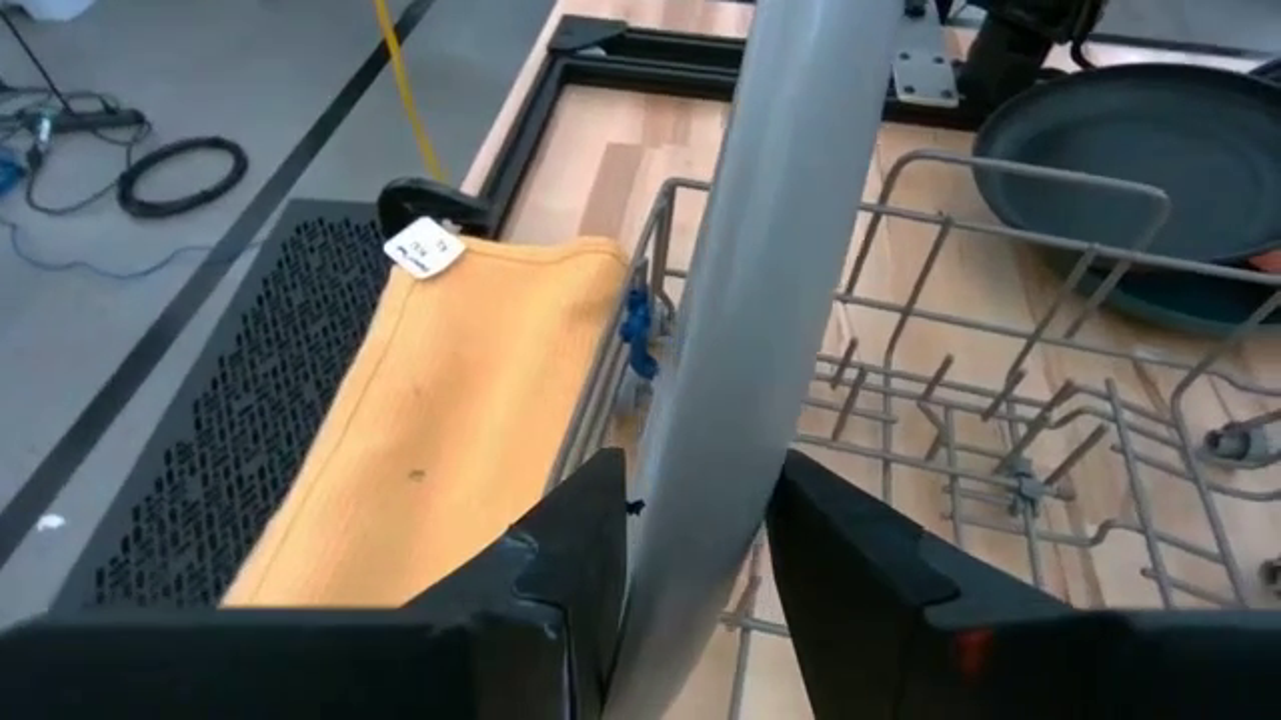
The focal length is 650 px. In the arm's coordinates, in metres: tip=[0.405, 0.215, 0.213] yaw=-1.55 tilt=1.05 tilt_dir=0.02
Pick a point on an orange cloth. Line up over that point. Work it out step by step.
Orange cloth: pixel (433, 431)
Spot straight below the gripper: (706, 479)
Error right in the image ≈ -0.119 m
Error up in the image ≈ 0.134 m
Image right, in the arm's axes = (cos(yaw), sin(yaw)) = (cos(-1.55), sin(-1.55)) = (0.021, -1.000)
Image up, in the arm's axes = (-sin(yaw), cos(yaw)) = (1.000, 0.021)
Move = error right × image right + error up × image up = -0.119 × (0.021, -1.000) + 0.134 × (1.000, 0.021) = (0.132, 0.122) m
New position = tip + move = (0.405, 0.215) + (0.132, 0.122) = (0.537, 0.337) m
Distance to move = √(0.132² + 0.122²) = 0.180 m
Already lined up (within 0.02 m)? 0.180 ≥ 0.02, so no
